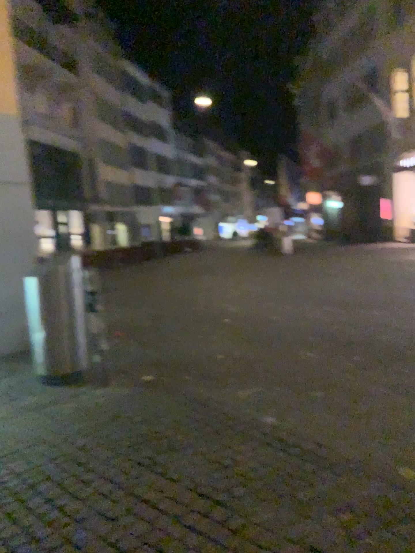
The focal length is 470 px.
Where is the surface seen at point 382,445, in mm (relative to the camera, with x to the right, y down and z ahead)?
(1117, 1108, 2965)

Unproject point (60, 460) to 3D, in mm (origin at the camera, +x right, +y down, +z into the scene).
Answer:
(-964, 1252, 3084)

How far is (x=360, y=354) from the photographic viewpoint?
4.76m

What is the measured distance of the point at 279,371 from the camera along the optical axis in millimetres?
4441

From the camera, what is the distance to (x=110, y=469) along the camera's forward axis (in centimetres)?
292

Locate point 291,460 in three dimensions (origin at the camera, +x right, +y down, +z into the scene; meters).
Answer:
(0.52, 1.17, 2.87)

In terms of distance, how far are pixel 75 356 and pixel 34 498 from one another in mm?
2032

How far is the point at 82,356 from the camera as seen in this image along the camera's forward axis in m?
4.68

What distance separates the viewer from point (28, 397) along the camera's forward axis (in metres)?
4.28

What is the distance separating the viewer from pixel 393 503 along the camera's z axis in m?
2.39

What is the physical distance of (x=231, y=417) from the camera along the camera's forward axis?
3551mm

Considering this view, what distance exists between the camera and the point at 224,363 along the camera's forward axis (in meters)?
4.81

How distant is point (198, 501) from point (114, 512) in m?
0.45

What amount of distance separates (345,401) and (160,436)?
1.46 metres

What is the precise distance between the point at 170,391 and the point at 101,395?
0.62 metres

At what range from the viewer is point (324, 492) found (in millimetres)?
2521
